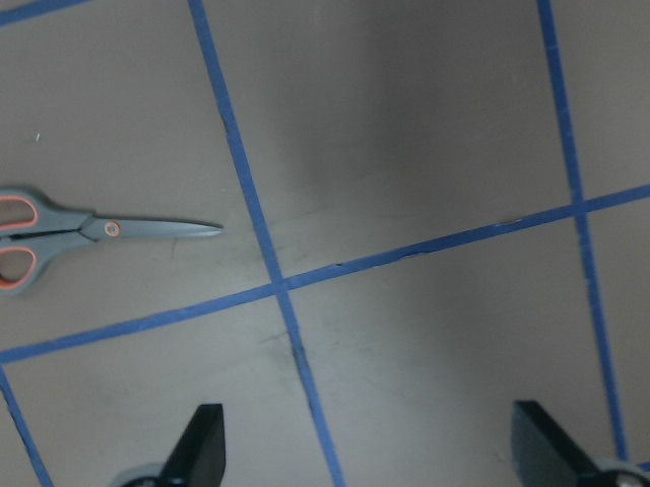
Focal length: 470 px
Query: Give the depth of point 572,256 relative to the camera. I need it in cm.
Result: 37.1 cm
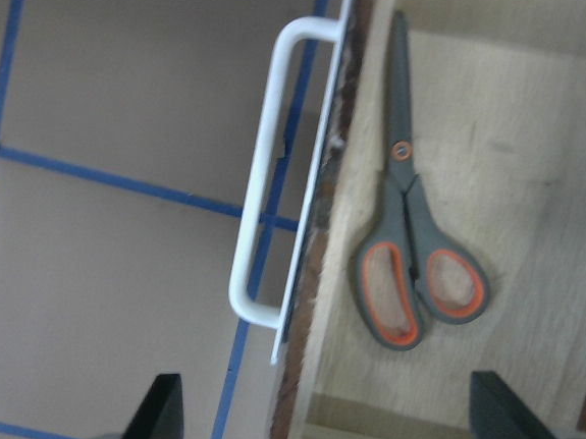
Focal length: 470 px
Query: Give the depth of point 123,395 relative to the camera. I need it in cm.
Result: 42.1 cm
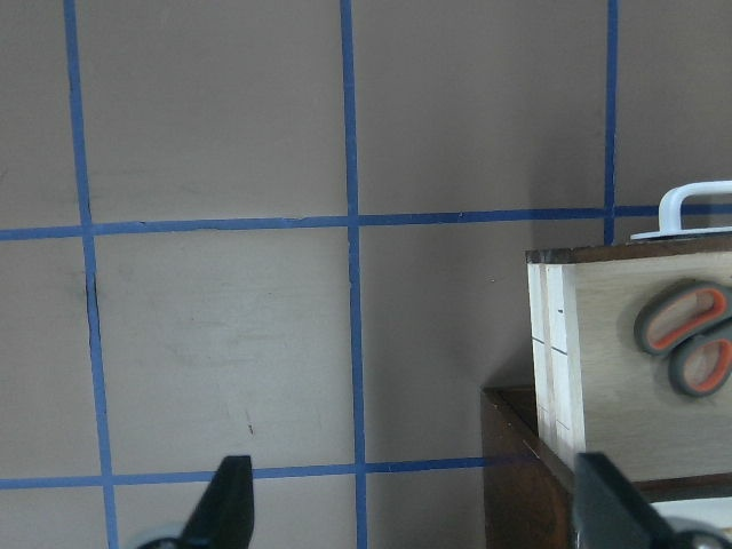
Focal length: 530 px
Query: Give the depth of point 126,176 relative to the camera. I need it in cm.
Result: 47.8 cm
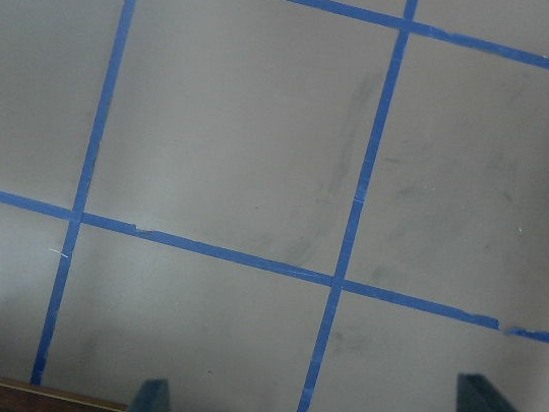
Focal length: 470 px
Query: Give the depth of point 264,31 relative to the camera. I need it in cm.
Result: 42.4 cm
